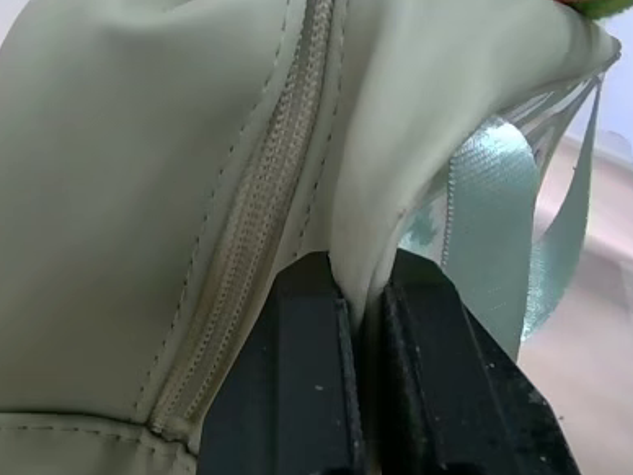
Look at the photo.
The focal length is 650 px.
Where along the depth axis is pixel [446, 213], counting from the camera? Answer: The range from the camera to pixel [446, 213] is 10.9 centimeters.
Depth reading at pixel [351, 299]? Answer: From the lens, pixel [351, 299] is about 8.1 centimeters away.
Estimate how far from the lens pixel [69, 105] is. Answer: Pixel [69, 105] lies at roughly 9.3 centimeters from the camera.
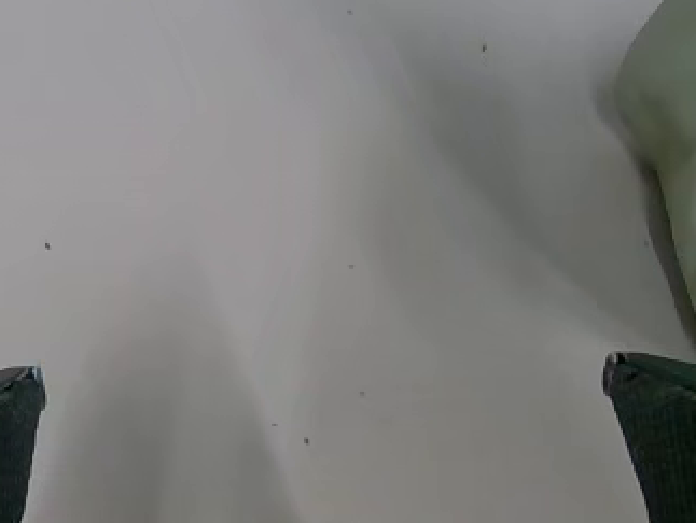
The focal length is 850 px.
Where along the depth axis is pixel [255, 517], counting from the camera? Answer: The range from the camera to pixel [255, 517] is 13.6 centimeters.
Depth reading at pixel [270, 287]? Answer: From the lens, pixel [270, 287] is about 17.5 centimeters away.
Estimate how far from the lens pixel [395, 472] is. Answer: Pixel [395, 472] lies at roughly 15.3 centimeters from the camera.
